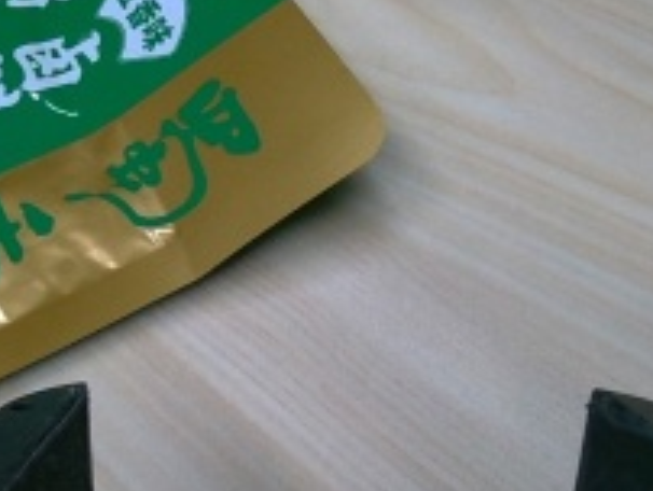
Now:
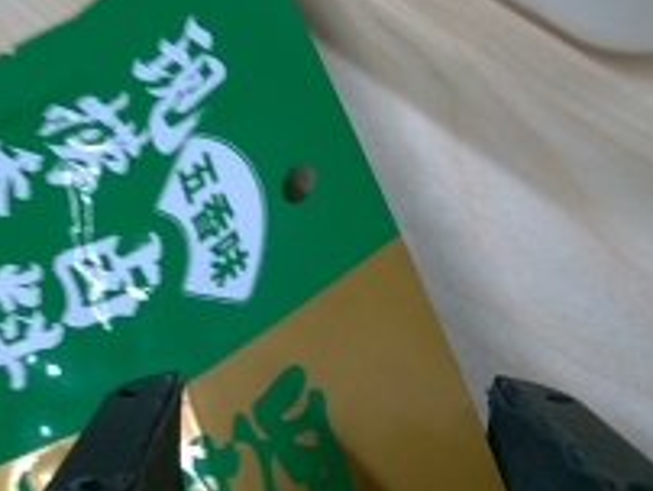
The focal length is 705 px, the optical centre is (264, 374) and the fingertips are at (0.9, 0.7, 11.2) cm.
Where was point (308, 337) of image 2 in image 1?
[222, 61]
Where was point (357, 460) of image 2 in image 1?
[258, 118]
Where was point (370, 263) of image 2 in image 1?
[266, 11]
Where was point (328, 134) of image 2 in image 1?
out of view
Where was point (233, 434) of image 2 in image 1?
[161, 134]
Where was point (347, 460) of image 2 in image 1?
[253, 118]
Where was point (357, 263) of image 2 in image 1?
[256, 14]
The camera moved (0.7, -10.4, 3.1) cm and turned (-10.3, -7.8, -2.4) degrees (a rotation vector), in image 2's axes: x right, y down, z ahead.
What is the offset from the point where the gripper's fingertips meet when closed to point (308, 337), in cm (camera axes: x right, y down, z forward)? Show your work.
Match in image 1: (222, 61)
Lens distortion: small
With the camera's turn undone = (222, 61) rotated by (10.3, 7.8, 2.4) degrees = (336, -107)
Disparity in y = -107 - 337 = -444 px
Pixels from centre = -107 - 374 = -481 px
Depth = (focal length * move down - pixels from centre * move ahead) / disparity = (705 * (-10.4) - (-481) * 3.1) / (-444) = (-7332 - (-1491.1)) / (-444) = -5840.9 / (-444) = 13.2 cm
Right of the camera = (x - centre x) * depth / focal length = (308 - 264) * 13.2 / 705 = 0.8 cm
Down from the camera = (y - centre y) * depth / focal length = (337 - 374) * 13.2 / 705 = -0.7 cm
Offset = (right, down, depth) - fingertips = (0.8, -0.7, 13.2) - (0.9, 0.7, 11.2) = (-0.1, -1.4, 2.0) cm
Between the fingers? no
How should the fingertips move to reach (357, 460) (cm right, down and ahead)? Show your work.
Match in image 1: (258, 118)
Lens distortion: small
With the camera's turn undone = (258, 118) rotated by (10.3, 7.8, 2.4) degrees = (373, -39)
Disparity in y = -39 - 460 = -499 px
Pixels from centre = -39 - 374 = -413 px
Depth = (focal length * move down - pixels from centre * move ahead) / disparity = (705 * (-10.4) - (-413) * 3.1) / (-499) = (-7332 - (-1280.3)) / (-499) = -6051.7 / (-499) = 12.1 cm
Right of the camera = (x - centre x) * depth / focal length = (357 - 264) * 12.1 / 705 = 1.6 cm
Down from the camera = (y - centre y) * depth / focal length = (460 - 374) * 12.1 / 705 = 1.5 cm
Offset = (right, down, depth) - fingertips = (1.6, 1.5, 12.1) - (0.9, 0.7, 11.2) = (0.7, 0.8, 0.9) cm
Between the fingers? maybe
